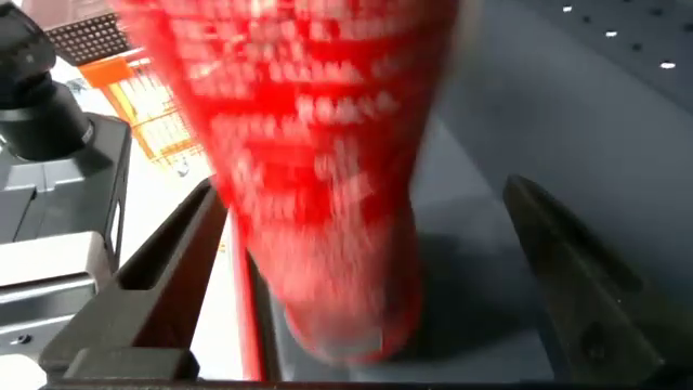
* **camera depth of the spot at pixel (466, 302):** 17.2 centimeters.
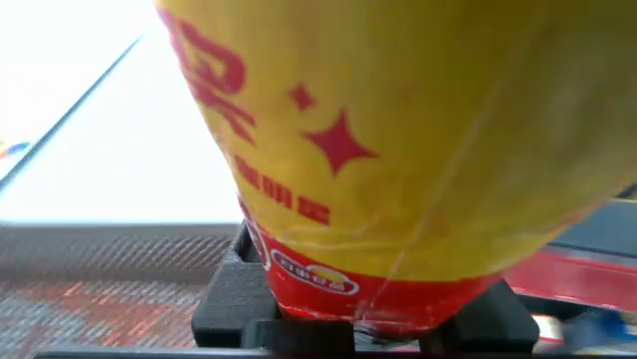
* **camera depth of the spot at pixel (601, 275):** 23.4 centimeters.
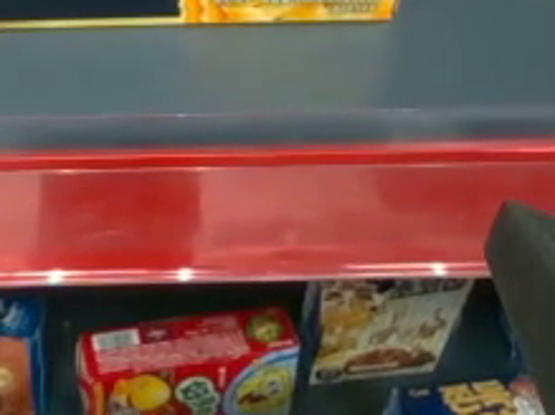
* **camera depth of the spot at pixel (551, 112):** 29.0 centimeters.
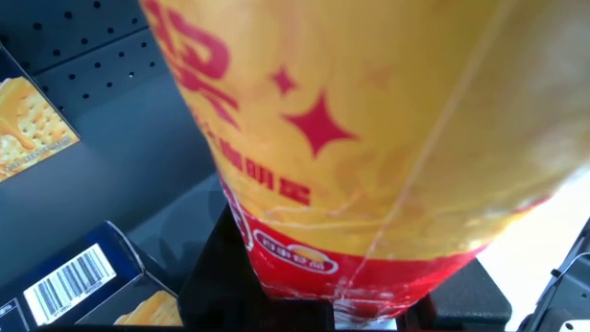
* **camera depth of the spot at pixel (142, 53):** 38.8 centimeters.
